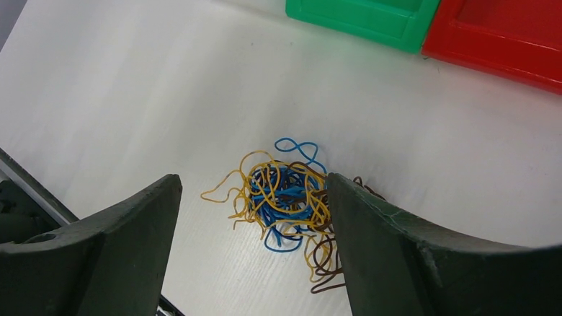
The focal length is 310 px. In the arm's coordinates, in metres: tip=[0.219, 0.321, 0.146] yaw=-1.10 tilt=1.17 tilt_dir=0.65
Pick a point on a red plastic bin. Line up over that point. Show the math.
Red plastic bin: at (495, 32)
Going straight down, the gripper lands at: (299, 194)
Error right in the picture: about 0.136 m
Error up in the picture: about 0.101 m
Picture right, in the arm's axes = (cos(yaw), sin(yaw)) = (cos(-1.10), sin(-1.10)) = (0.454, -0.891)
Picture up, in the arm's axes = (-sin(yaw), cos(yaw)) = (0.891, 0.454)
Move = error right * picture right + error up * picture up = 0.136 * (0.454, -0.891) + 0.101 * (0.891, 0.454) = (0.152, -0.075) m
New position = tip + move = (0.219, 0.321) + (0.152, -0.075) = (0.371, 0.246) m
Length of the move = sqrt(0.152^2 + (-0.075)^2) = 0.169 m
Already lined up (within 0.02 m)? 0.169 >= 0.02, so no
